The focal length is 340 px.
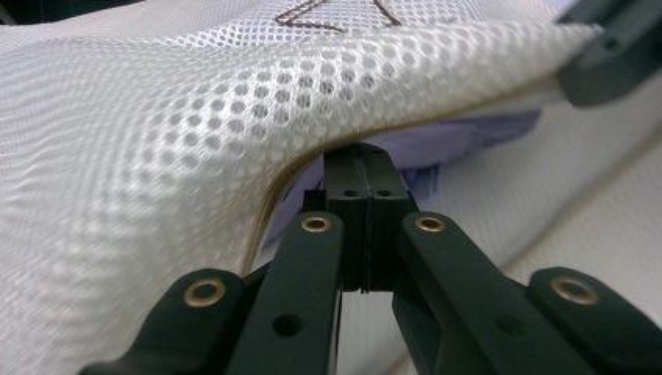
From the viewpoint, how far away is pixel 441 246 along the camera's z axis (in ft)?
0.22

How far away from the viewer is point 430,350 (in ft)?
0.22

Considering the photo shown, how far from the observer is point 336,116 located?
3.92 inches

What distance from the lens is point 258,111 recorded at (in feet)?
0.32

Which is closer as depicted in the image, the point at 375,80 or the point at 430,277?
the point at 430,277

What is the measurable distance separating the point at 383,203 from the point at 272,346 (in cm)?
4.4

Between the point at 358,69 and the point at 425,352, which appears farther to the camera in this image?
the point at 358,69

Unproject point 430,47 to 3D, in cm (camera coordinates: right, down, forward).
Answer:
(3.0, -4.1, 9.9)

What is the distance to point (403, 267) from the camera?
80mm

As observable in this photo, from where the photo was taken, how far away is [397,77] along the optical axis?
0.321 ft

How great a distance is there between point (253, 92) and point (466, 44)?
63 millimetres

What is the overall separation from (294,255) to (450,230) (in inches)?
1.32

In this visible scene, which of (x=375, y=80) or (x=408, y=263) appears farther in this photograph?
(x=375, y=80)

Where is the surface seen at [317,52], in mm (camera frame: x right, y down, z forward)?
(-3, -40, 100)

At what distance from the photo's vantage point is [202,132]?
9.5 cm

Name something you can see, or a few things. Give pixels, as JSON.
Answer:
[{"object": "mesh bag", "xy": [158, 178]}]

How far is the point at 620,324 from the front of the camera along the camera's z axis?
5.0cm
